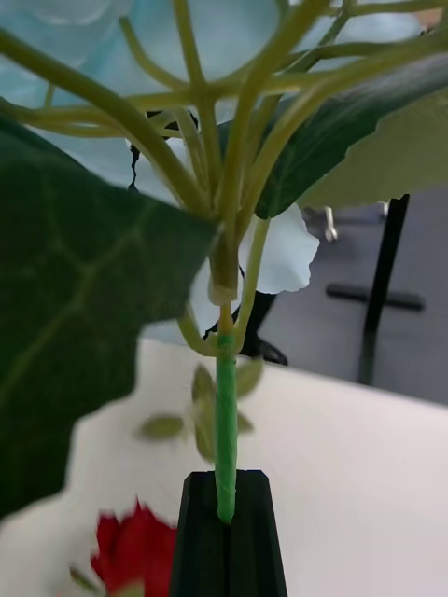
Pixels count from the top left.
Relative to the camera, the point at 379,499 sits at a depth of 0.332 m.
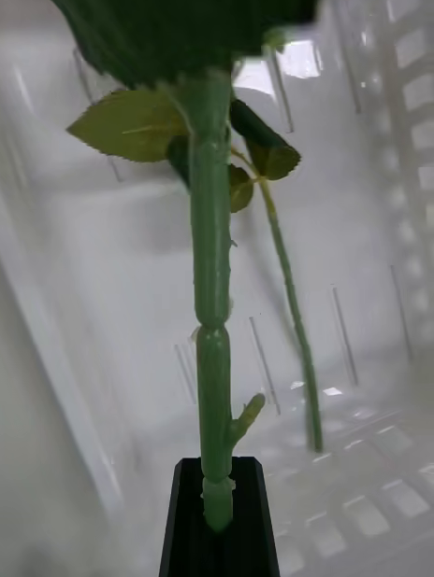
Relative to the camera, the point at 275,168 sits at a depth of 0.184 m.
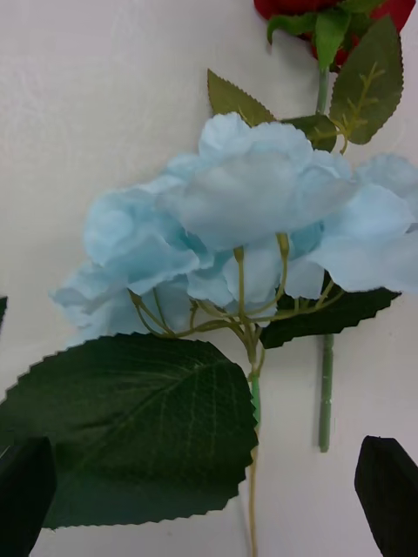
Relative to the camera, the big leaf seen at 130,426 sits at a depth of 0.120 m.
